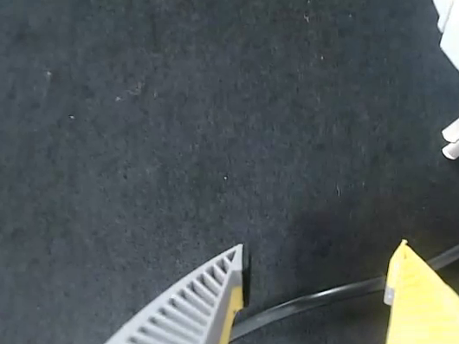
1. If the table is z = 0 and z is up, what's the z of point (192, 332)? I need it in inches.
approximately 2.7 inches
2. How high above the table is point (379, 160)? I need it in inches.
approximately 0.0 inches
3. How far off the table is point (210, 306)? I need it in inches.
approximately 2.3 inches
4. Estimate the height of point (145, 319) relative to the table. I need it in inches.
approximately 2.6 inches
